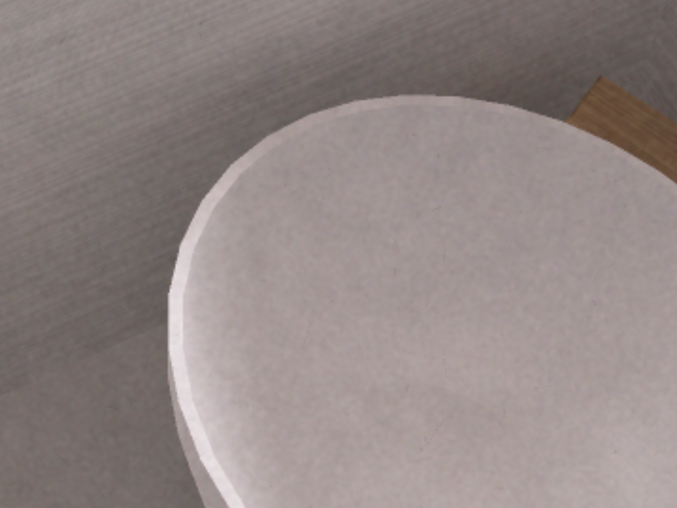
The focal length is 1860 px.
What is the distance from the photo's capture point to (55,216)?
1.483ft

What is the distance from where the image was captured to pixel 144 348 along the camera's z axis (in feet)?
1.739

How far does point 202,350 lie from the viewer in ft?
1.367

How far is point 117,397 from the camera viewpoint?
1.715ft

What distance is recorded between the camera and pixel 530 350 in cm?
47.1
